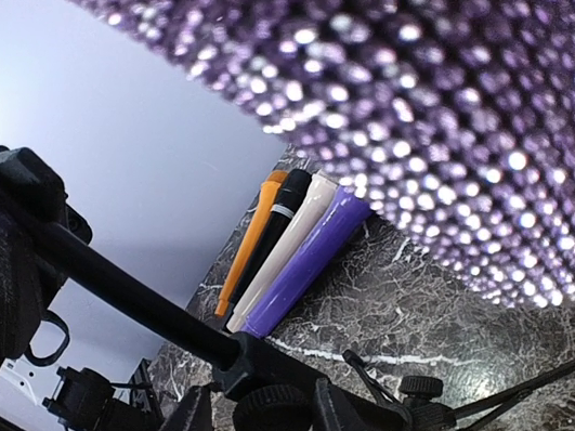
Query: I need the actual distance from the round black knob at (x=273, y=416) to the spot at (x=14, y=256), not the on-screen one. Roughly is fine.
Result: ~3 inches
Query: Depth to the round black knob at (x=273, y=416), please. Roughly is fine.
Result: ~3 inches
Query: How far from the camera would you say the spot at (x=83, y=74) is? Roughly is fine.
Result: ~23 inches
Query: Determine whether the spot at (x=78, y=113) is located at a distance greater than 11 inches from the camera.
Result: yes
Query: Can you tell me whether the spot at (x=53, y=121) or the spot at (x=14, y=256) is closer to the camera?
Result: the spot at (x=14, y=256)
Query: How far back from the lens is the spot at (x=263, y=295)? Roughly is fine.
Result: ~15 inches
Query: Can you tell how far the spot at (x=282, y=278) is from the camera? Roughly is fine.
Result: ~15 inches
